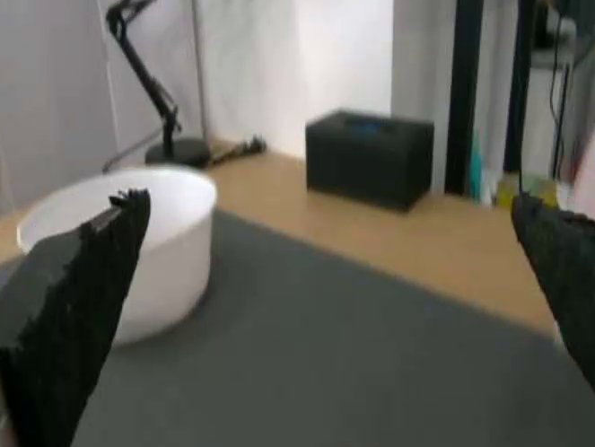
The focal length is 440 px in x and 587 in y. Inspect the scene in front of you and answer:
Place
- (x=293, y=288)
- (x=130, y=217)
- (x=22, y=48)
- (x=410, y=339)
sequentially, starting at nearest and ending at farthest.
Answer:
(x=130, y=217) < (x=410, y=339) < (x=293, y=288) < (x=22, y=48)

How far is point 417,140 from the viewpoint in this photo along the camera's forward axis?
2.373ft

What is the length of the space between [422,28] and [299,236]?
17.17 inches

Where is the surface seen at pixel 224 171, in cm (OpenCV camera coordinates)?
(-15.6, -8.4, 95.1)

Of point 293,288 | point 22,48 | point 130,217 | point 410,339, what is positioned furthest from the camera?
point 22,48

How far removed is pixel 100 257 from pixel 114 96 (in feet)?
4.497

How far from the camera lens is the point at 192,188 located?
2.035 ft

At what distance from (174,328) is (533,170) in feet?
5.149

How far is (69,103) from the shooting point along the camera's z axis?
1.191m

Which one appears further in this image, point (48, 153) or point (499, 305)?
point (48, 153)

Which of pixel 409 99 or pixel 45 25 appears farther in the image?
pixel 45 25

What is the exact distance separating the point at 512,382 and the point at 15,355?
454mm

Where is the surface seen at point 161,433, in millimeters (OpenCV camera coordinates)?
(-125, 146, 407)

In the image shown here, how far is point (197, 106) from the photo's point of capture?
1141 mm

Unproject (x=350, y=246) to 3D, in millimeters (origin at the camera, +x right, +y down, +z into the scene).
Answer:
(81, 26, 662)

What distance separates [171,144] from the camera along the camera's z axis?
0.997 metres

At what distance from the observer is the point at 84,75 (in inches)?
48.67

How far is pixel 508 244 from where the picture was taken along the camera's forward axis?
645mm

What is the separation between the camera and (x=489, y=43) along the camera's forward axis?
1.232 m

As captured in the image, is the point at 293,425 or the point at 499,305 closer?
the point at 293,425

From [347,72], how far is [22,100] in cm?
79.6

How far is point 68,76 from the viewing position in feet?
3.893

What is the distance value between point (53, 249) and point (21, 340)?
0.074ft
